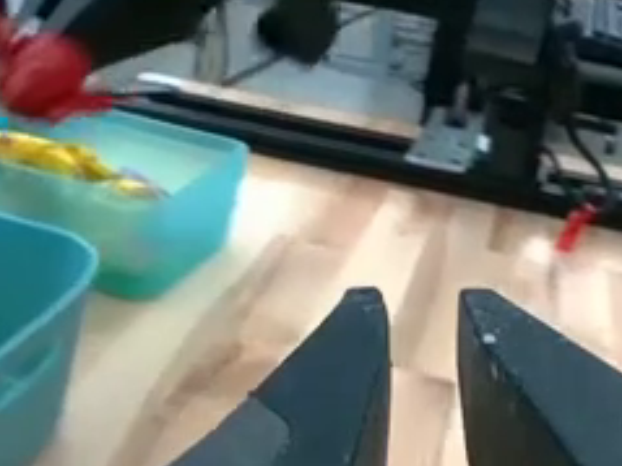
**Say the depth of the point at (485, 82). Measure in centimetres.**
67.3 cm from the camera.

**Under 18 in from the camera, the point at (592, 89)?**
No

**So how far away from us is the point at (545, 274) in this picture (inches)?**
Roughly 23.1 in.

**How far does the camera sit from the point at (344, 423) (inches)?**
2.8 in from the camera.

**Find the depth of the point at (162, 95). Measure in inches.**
The point at (162, 95) sits about 32.0 in away.

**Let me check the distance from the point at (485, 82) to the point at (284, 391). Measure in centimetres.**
Best guess: 62.8 cm.

